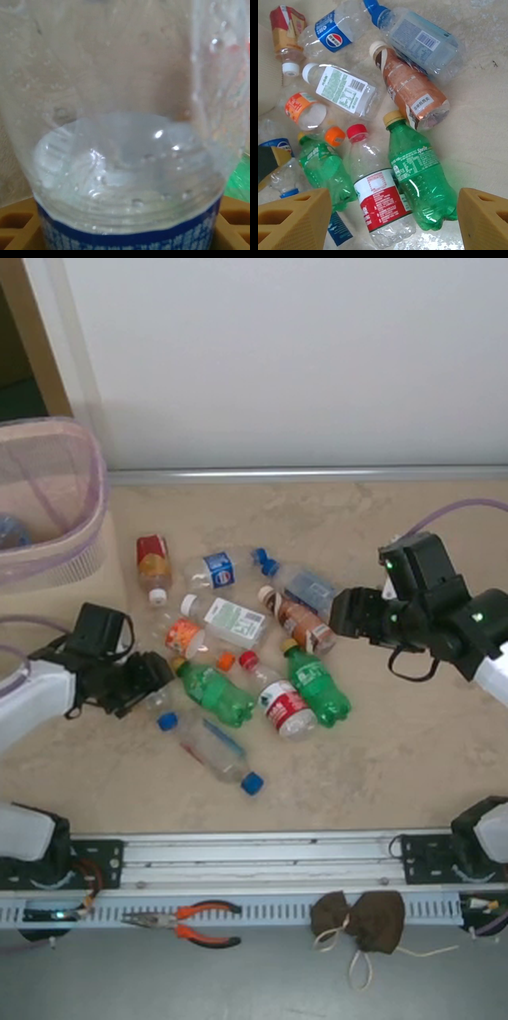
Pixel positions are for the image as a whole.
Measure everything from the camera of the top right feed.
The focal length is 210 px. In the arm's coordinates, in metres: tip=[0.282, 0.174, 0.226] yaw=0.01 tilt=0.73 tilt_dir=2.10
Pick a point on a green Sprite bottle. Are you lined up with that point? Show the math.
Green Sprite bottle: at (422, 182)
Spot straight below the gripper: (456, 168)
Offset right in the image ≈ -0.033 m
Offset up in the image ≈ -0.015 m
Image right, in the arm's axes = (cos(yaw), sin(yaw)) = (cos(0.01), sin(0.01)) = (1.000, 0.010)
Image up, in the arm's axes = (-sin(yaw), cos(yaw)) = (-0.010, 1.000)
Move = offset right × image right + offset up × image up = -0.033 × (1.000, 0.010) + (-0.015) × (-0.010, 1.000) = (-0.033, -0.015) m
Goal = tip + move = (0.282, 0.174) + (-0.033, -0.015) = (0.249, 0.159) m
Distance to move = √((-0.033)² + (-0.015)²) = 0.036 m
Lined up (within 0.02 m)? 0.036 ≥ 0.02, so no
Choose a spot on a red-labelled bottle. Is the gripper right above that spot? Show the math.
Red-labelled bottle: at (381, 200)
Spot straight below the gripper: (456, 168)
Offset right in the image ≈ -0.085 m
Offset up in the image ≈ -0.038 m
Image right, in the arm's axes = (cos(yaw), sin(yaw)) = (cos(0.01), sin(0.01)) = (1.000, 0.010)
Image up, in the arm's axes = (-sin(yaw), cos(yaw)) = (-0.010, 1.000)
Move = offset right × image right + offset up × image up = -0.085 × (1.000, 0.010) + (-0.038) × (-0.010, 1.000) = (-0.085, -0.039) m
Goal = tip + move = (0.282, 0.174) + (-0.085, -0.039) = (0.197, 0.135) m
Distance to move = √((-0.085)² + (-0.039)²) = 0.094 m
Lined up (within 0.02 m)? 0.094 ≥ 0.02, so no
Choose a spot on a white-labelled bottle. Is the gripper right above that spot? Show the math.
White-labelled bottle: at (342, 90)
Spot straight below the gripper: (456, 168)
Offset right in the image ≈ -0.169 m
Offset up in the image ≈ 0.122 m
Image right, in the arm's axes = (cos(yaw), sin(yaw)) = (cos(0.01), sin(0.01)) = (1.000, 0.010)
Image up, in the arm's axes = (-sin(yaw), cos(yaw)) = (-0.010, 1.000)
Move = offset right × image right + offset up × image up = -0.169 × (1.000, 0.010) + 0.122 × (-0.010, 1.000) = (-0.170, 0.120) m
Goal = tip + move = (0.282, 0.174) + (-0.170, 0.120) = (0.112, 0.294) m
Distance to move = √((-0.170)² + 0.120²) = 0.208 m
Lined up (within 0.02 m)? 0.208 ≥ 0.02, so no
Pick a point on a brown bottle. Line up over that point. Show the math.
Brown bottle: at (412, 94)
Spot straight below the gripper: (456, 168)
Offset right in the image ≈ -0.041 m
Offset up in the image ≈ 0.094 m
Image right, in the arm's axes = (cos(yaw), sin(yaw)) = (cos(0.01), sin(0.01)) = (1.000, 0.010)
Image up, in the arm's axes = (-sin(yaw), cos(yaw)) = (-0.010, 1.000)
Move = offset right × image right + offset up × image up = -0.041 × (1.000, 0.010) + 0.094 × (-0.010, 1.000) = (-0.042, 0.094) m
Goal = tip + move = (0.282, 0.174) + (-0.042, 0.094) = (0.240, 0.268) m
Distance to move = √((-0.042)² + 0.094²) = 0.103 m
Lined up before the move (within 0.02 m)? 0.103 ≥ 0.02, so no
